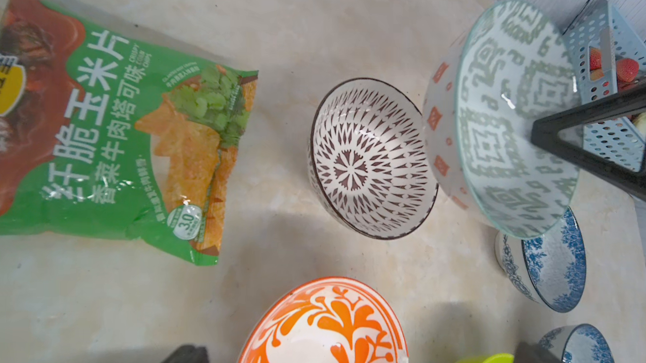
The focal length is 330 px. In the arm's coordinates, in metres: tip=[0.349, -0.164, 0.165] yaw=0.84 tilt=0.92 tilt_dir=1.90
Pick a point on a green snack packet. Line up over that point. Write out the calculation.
Green snack packet: at (65, 134)
Where the gripper would land: (225, 305)
Gap right in the picture ~ -0.094 m
Gap up in the picture ~ 0.081 m
Picture right, in the arm's axes = (cos(yaw), sin(yaw)) = (cos(0.84), sin(0.84)) = (0.667, 0.745)
Picture up, in the arm's axes = (-sin(yaw), cos(yaw)) = (-0.745, 0.667)
Move = gap right * picture right + gap up * picture up = -0.094 * (0.667, 0.745) + 0.081 * (-0.745, 0.667) = (-0.123, -0.016) m
New position = tip + move = (0.349, -0.164) + (-0.123, -0.016) = (0.226, -0.180) m
Distance to move = sqrt((-0.123)**2 + (-0.016)**2) = 0.124 m
Lined up to begin with (within 0.02 m)? 0.124 >= 0.02, so no
